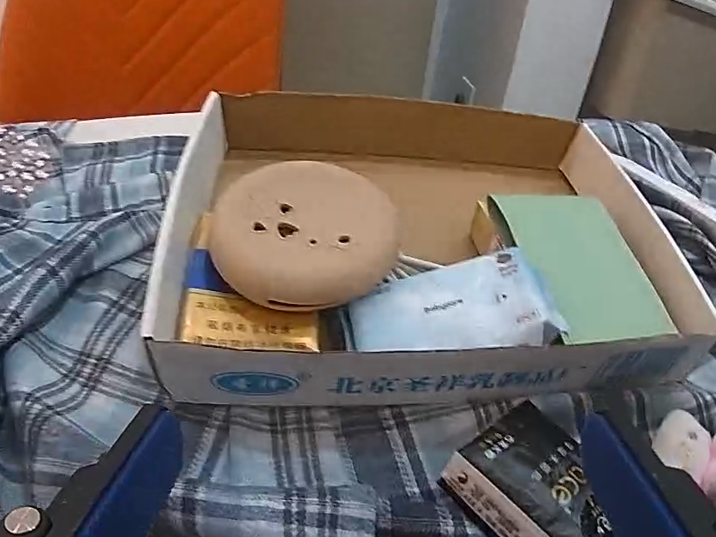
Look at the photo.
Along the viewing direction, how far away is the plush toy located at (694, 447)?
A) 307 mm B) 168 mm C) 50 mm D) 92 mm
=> B
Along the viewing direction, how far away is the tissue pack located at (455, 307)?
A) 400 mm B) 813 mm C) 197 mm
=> C
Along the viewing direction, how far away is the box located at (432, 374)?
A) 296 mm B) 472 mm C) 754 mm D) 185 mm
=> D
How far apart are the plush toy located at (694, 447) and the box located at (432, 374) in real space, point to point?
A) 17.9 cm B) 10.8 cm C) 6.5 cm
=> B
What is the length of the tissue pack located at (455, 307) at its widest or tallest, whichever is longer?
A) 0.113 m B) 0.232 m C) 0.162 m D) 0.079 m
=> D
